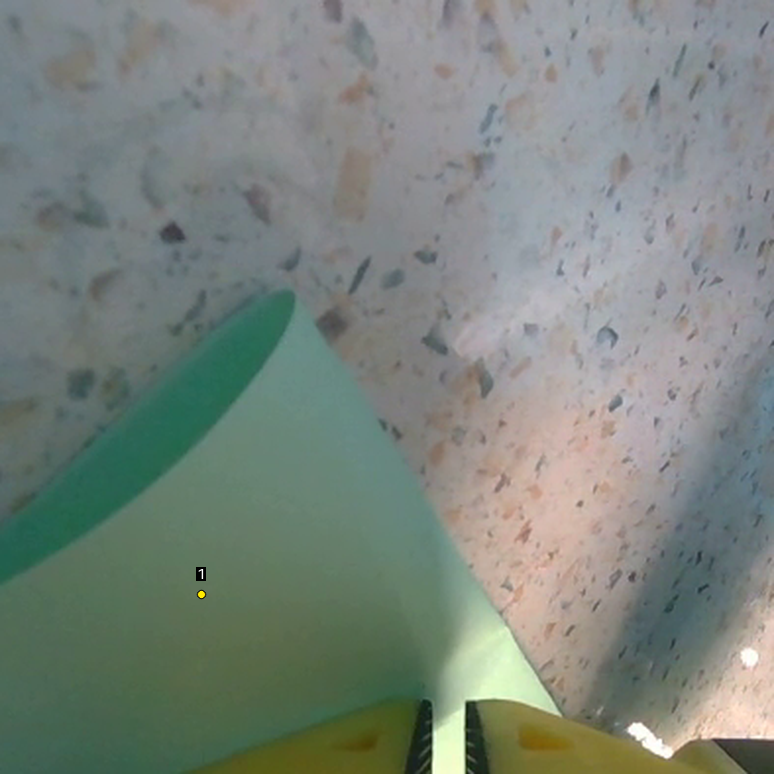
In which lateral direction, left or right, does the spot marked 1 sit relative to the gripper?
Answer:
Left
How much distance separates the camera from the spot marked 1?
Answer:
2.5in
